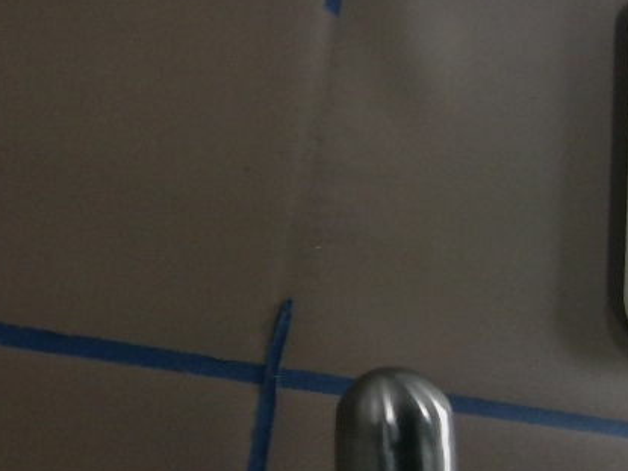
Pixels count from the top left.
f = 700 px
please estimate depth for the point at (497, 12)
In cm, please. Format: JSON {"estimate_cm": 42.6}
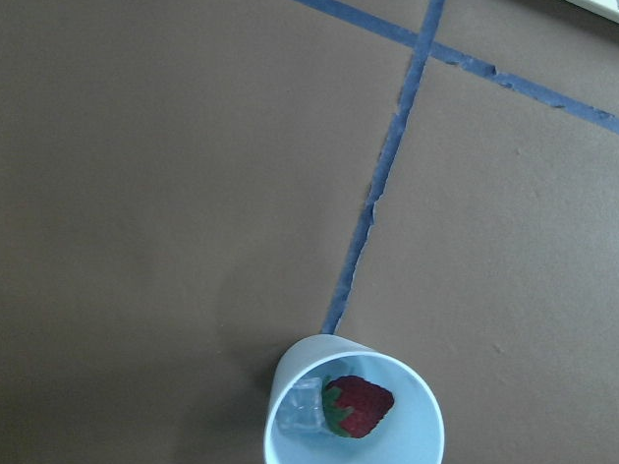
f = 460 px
please estimate depth for the point at (539, 319)
In cm, please. Format: JSON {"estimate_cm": 29.2}
